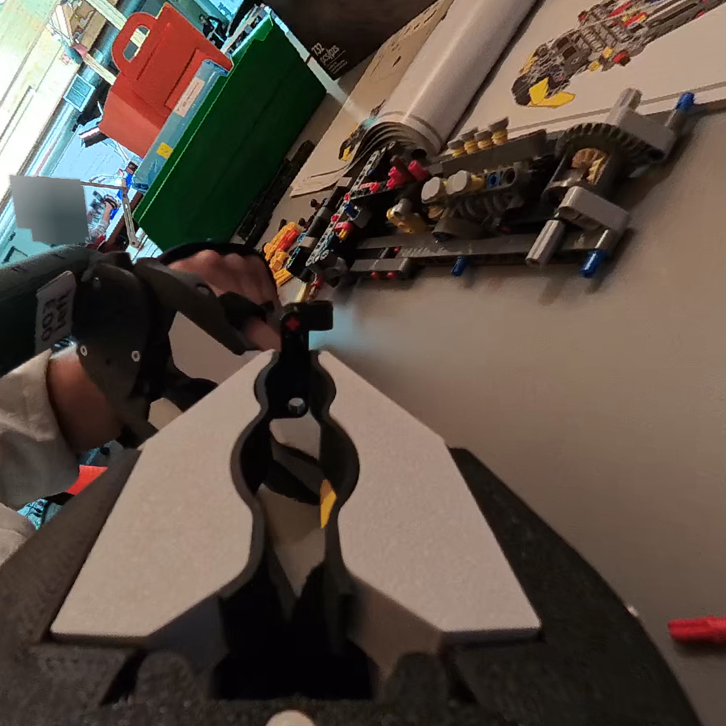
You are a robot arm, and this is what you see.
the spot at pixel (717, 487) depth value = 5.0 inches
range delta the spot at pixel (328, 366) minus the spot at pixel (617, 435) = -1.1 inches
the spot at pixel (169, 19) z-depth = 53.0 inches
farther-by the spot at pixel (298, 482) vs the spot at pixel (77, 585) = 6.1 inches
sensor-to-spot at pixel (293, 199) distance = 20.1 inches
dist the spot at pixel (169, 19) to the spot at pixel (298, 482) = 61.8 inches
